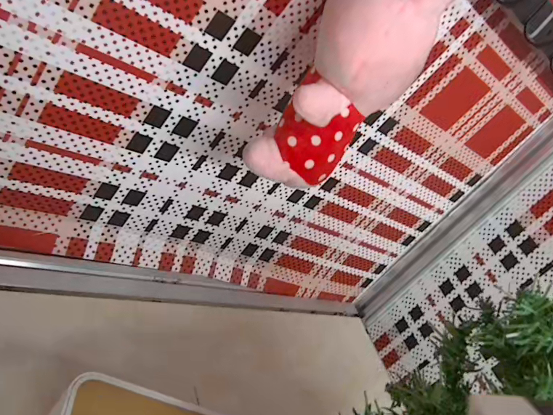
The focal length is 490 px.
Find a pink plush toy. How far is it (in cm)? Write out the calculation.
Location: (378, 28)
Opposite edges: (316, 48), (400, 94)
Apparent size = √((400 − 316)² + (94 − 48)²) = 96 px
True size ≈ 7.3 cm
Distance from the camera = focal length × true size ÷ apparent size = 490 × 7.3 ÷ 96 = 37.3 cm
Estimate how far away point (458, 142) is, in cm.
65.6
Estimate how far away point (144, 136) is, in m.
0.464
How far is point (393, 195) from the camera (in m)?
0.694
